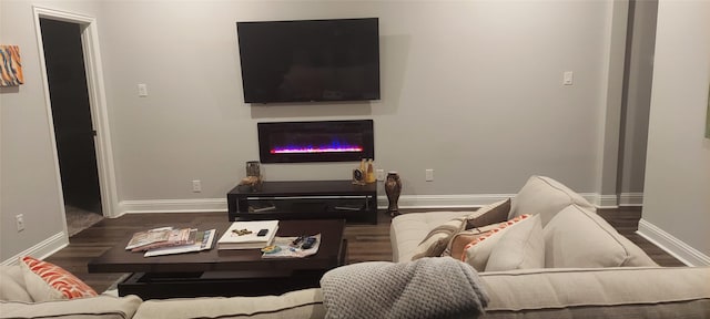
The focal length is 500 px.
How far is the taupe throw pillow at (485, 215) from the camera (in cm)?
233.2
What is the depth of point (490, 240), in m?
1.768
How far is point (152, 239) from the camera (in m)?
2.967
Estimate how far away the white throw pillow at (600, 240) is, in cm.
172.0
